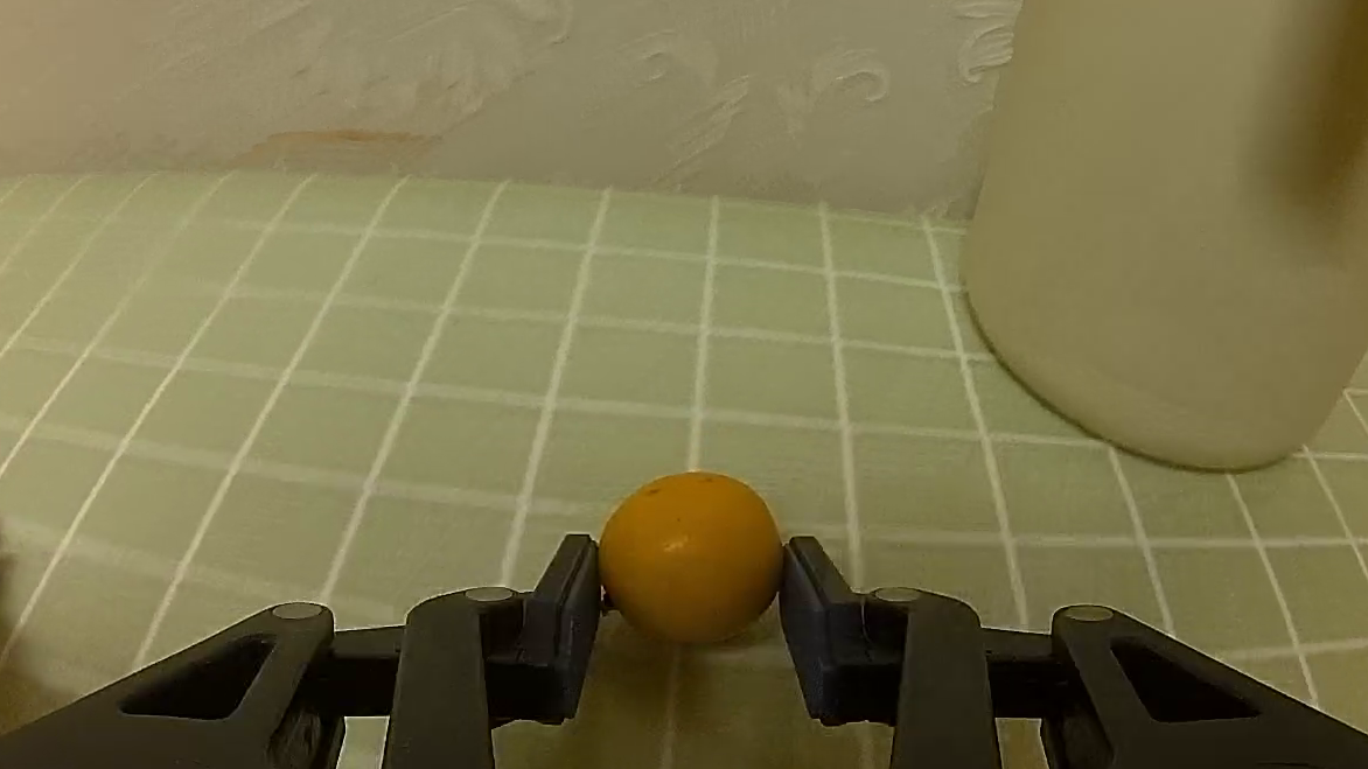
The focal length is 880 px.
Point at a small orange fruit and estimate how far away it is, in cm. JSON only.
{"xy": [688, 570], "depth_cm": 12.9}
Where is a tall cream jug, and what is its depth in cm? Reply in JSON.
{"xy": [1230, 56], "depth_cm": 13.8}
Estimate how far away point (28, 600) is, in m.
0.152
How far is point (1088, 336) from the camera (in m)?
0.193
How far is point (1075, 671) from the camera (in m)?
0.077
